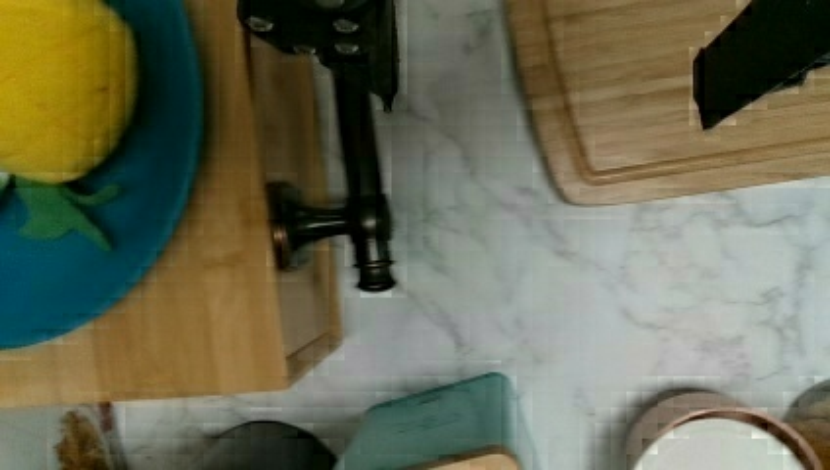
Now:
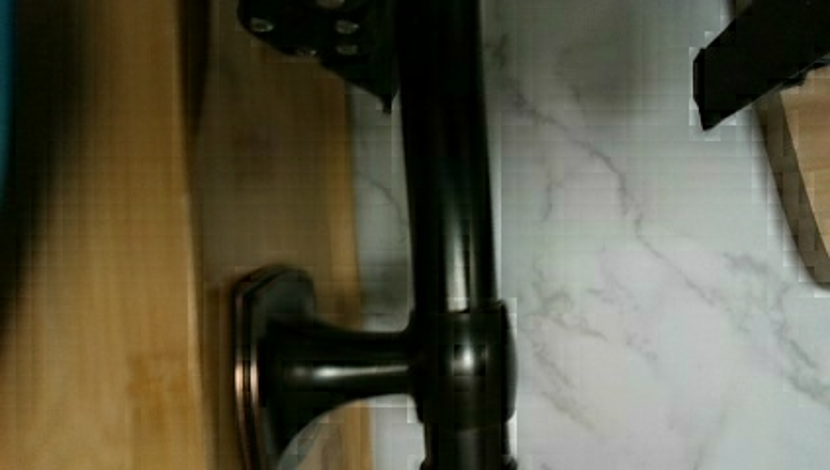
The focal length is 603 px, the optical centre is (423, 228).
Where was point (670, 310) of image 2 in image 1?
[490, 217]
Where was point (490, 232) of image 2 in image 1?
[379, 163]
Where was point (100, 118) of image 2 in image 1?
[227, 114]
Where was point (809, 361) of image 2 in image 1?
[561, 240]
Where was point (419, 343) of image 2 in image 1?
[349, 210]
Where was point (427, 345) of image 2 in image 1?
[352, 210]
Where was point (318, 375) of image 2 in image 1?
[308, 226]
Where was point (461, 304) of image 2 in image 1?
[366, 194]
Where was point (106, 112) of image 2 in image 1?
[229, 112]
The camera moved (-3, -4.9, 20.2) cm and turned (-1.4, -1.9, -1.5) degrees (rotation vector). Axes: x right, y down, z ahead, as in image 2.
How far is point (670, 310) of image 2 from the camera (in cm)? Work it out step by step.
Match in image 1: (490, 217)
Lens distortion: small
Without the rotation = (490, 217) rotated by (1.4, 1.9, 1.5) degrees = (511, 204)
Disparity in x = 511 − 670 = -159 px
Pixels from centre = 511 − 423 = 88 px
Depth = (focal length × move right − pixels from centre × move ahead) / disparity = (603 × (-3) − 88 × 20.2) / (-159) = (-1809 − 1777.6) / (-159) = -3586.6 / (-159) = 22.6 cm
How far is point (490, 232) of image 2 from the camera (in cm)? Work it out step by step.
Match in image 1: (379, 163)
Lens distortion: small
Without the rotation = (379, 163) rotated by (1.4, 1.9, 1.5) degrees = (401, 147)
Disparity in x = 401 − 490 = -89 px
Pixels from centre = 401 − 423 = -22 px
Depth = (focal length × move right − pixels from centre × move ahead) / disparity = (603 × (-3) − (-22) × 20.2) / (-89) = (-1809 − (-444.4)) / (-89) = -1364.6 / (-89) = 15.3 cm
